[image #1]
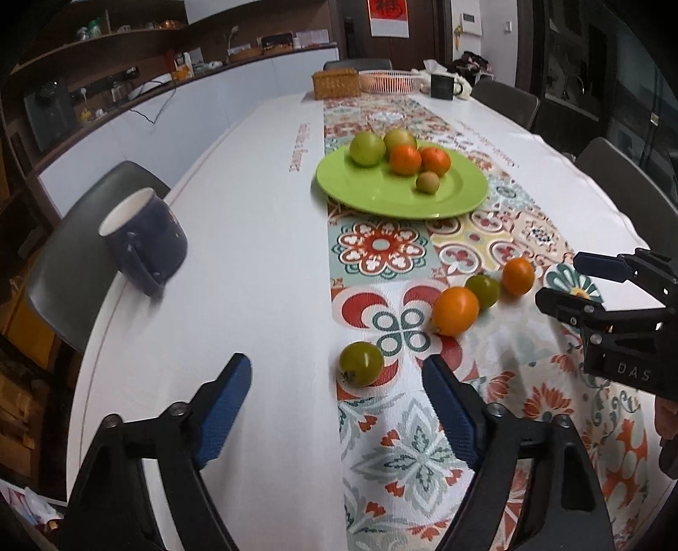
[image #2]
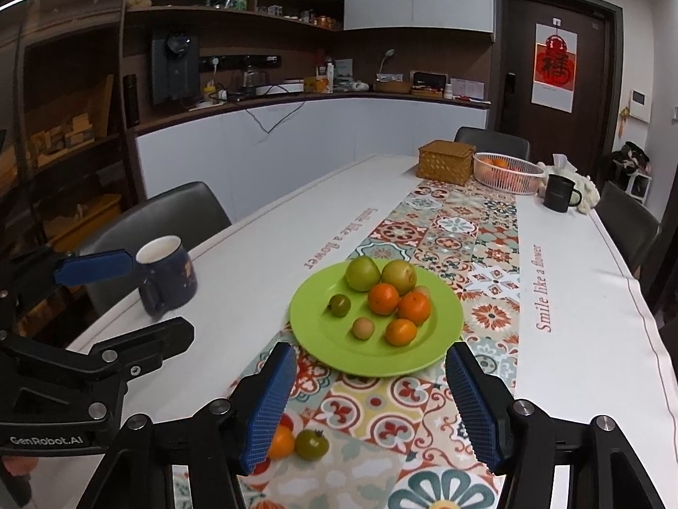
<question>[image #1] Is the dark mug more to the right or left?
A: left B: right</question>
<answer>B: right</answer>
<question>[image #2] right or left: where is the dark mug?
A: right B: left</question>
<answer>B: left</answer>
